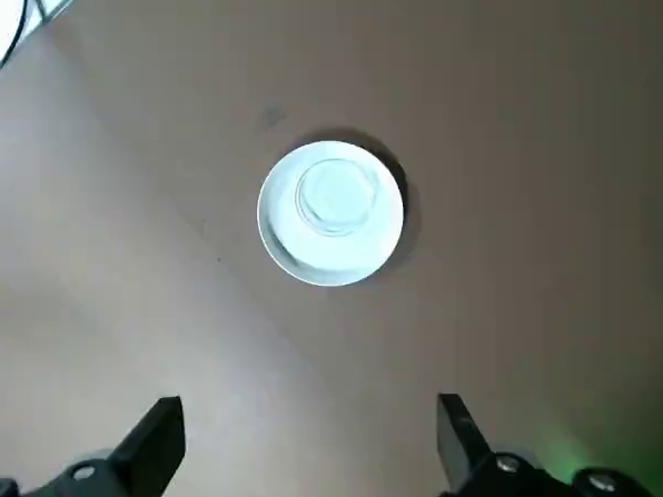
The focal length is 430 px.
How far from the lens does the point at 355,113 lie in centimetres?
53.5

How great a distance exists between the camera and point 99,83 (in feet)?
1.774

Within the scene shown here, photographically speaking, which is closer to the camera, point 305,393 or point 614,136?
point 614,136

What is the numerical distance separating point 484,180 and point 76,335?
0.596 m

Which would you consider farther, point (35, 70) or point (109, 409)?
point (109, 409)

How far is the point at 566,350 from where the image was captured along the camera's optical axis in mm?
581

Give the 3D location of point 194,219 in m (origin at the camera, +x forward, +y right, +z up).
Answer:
(0.570, -0.181, 0.038)

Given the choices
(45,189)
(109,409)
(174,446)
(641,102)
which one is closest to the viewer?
(174,446)

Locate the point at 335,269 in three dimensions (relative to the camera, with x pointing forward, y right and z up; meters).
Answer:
(0.571, 0.005, -0.028)

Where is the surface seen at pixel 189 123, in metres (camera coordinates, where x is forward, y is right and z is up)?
(0.546, -0.179, 0.158)

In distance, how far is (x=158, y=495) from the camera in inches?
4.78

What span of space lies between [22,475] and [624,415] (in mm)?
889

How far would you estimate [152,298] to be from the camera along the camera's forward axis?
593 mm

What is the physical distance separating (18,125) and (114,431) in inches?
17.55

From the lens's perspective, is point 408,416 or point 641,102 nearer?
point 641,102

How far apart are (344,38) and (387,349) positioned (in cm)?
40.6

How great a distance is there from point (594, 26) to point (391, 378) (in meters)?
0.510

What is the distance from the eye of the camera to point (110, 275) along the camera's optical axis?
58.9 centimetres

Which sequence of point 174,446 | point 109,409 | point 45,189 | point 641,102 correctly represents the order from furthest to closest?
1. point 109,409
2. point 45,189
3. point 641,102
4. point 174,446

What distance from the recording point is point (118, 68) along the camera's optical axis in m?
0.536

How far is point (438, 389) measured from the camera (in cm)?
60.2

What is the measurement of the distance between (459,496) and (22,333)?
0.708m

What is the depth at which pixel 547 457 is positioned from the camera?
61.5cm
